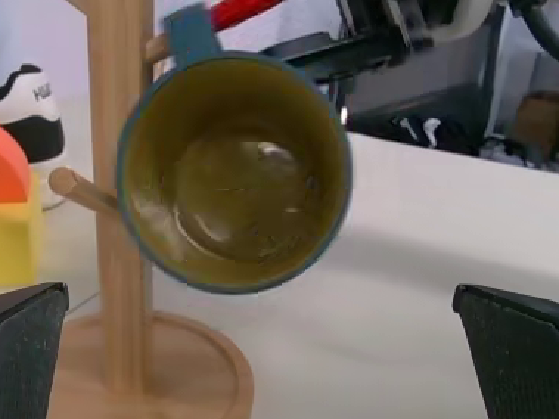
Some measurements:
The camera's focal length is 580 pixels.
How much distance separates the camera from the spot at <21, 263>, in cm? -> Roughly 38.6 centimetres from the viewpoint.
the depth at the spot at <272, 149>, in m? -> 0.240 metres.
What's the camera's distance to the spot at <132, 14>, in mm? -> It's about 229 millimetres away.
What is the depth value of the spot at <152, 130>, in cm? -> That's 21.4 centimetres.
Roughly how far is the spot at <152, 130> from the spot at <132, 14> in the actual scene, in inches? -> Estimated: 2.0 inches.
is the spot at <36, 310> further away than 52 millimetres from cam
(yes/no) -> Yes.
